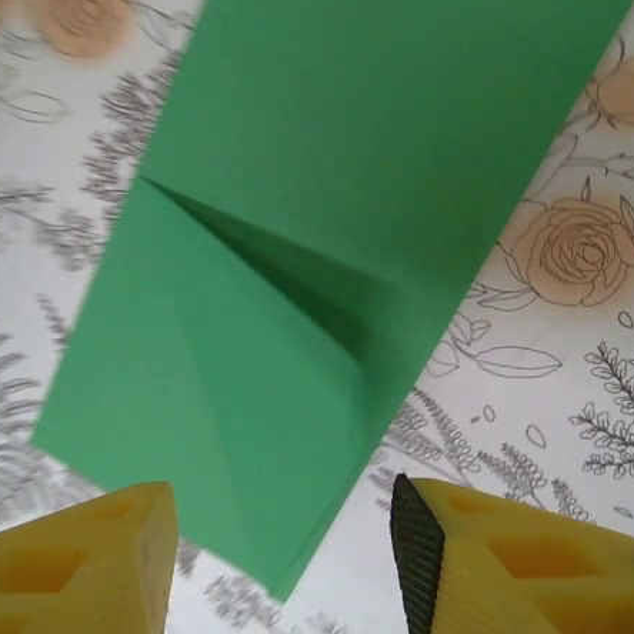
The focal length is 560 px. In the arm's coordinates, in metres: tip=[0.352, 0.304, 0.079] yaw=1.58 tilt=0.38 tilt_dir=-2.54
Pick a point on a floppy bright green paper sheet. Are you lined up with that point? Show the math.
Floppy bright green paper sheet: pixel (370, 100)
Where the gripper would land: (335, 392)
Offset right in the picture ≈ 0.010 m
Offset up in the picture ≈ 0.078 m
Picture right, in the arm's axes = (cos(yaw), sin(yaw)) = (cos(1.58), sin(1.58)) = (-0.009, 1.000)
Picture up, in the arm's axes = (-sin(yaw), cos(yaw)) = (-1.000, -0.009)
Move = offset right × picture right + offset up × picture up = 0.010 × (-0.009, 1.000) + 0.078 × (-1.000, -0.009) = (-0.078, 0.009) m
Target = tip + move = (0.352, 0.304) + (-0.078, 0.009) = (0.274, 0.313) m
Distance to move = √((-0.078)² + 0.009²) = 0.079 m
Lined up (within 0.02 m)? 0.079 ≥ 0.02, so no
